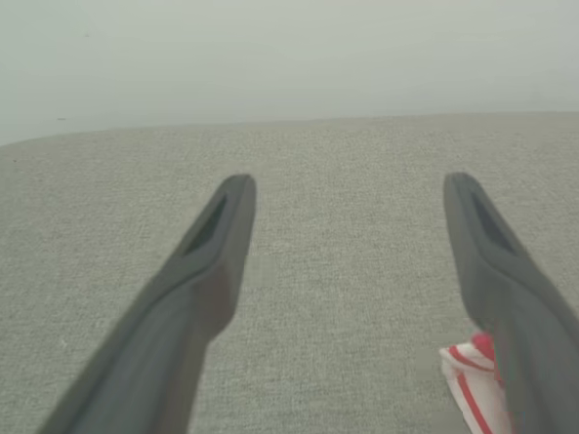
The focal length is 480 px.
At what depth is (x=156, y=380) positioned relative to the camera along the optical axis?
0.069 meters

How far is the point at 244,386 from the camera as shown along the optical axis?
0.246 m

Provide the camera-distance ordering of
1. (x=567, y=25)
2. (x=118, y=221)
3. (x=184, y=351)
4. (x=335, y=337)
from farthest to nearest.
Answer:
(x=567, y=25), (x=118, y=221), (x=335, y=337), (x=184, y=351)

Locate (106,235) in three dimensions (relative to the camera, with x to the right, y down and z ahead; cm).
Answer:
(-12.0, 1.1, 34.6)

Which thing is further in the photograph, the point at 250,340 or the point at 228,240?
the point at 250,340

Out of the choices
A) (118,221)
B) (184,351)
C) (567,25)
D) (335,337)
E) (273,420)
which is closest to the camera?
(184,351)

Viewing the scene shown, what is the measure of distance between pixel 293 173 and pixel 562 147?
236 millimetres

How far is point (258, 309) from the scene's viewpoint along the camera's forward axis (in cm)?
28.0

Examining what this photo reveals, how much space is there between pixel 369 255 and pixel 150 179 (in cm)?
19.5

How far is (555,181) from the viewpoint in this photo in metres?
0.343

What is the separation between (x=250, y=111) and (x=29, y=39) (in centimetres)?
27.4

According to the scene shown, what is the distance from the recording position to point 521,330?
6.8 cm

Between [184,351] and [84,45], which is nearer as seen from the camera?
[184,351]

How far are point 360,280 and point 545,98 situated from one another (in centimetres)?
50.0

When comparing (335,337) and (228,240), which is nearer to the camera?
(228,240)

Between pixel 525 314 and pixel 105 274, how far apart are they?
28.6 cm

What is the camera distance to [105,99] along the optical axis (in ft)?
2.134

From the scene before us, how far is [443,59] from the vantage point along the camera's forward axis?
58.8 cm

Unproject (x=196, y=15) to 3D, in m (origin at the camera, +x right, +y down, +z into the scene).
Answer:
(-0.112, -0.244, 0.572)

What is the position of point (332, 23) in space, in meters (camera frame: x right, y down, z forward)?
(0.051, -0.240, 0.568)

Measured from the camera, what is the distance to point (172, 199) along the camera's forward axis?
372 mm

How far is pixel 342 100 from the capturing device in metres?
0.631

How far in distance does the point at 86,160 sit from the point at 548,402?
1.450 ft
